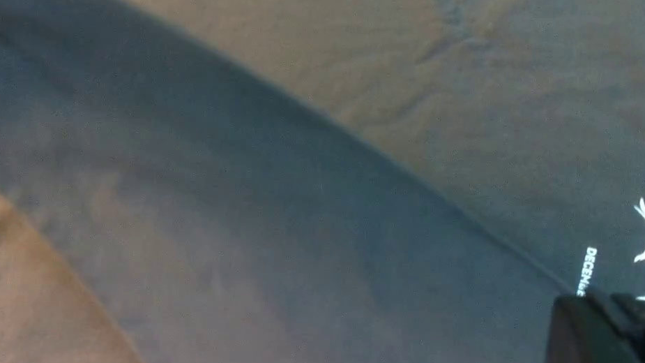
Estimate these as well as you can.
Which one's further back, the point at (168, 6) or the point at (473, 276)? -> the point at (168, 6)
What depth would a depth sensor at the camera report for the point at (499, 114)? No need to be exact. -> 36 centimetres
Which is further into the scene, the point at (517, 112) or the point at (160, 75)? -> the point at (160, 75)
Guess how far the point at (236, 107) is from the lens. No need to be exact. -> 41 centimetres
